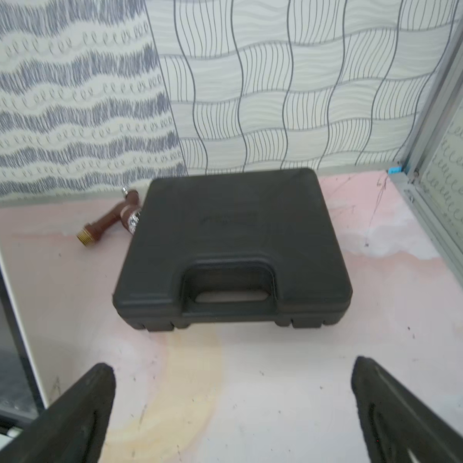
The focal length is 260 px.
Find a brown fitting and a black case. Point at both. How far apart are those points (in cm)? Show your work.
Brown fitting: pixel (111, 218), depth ≈ 38.1 cm
Black case: pixel (233, 244), depth ≈ 27.3 cm
Difference across the image ≈ 18.0 cm
Depth difference = 38.1 − 27.3 = 10.8 cm
Distance = √(difference across the image² + depth difference²) = √(18.0² + 10.8²) = 21.0 cm
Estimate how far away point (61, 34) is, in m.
0.319
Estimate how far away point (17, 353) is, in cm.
19.9
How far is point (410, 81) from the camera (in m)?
0.377
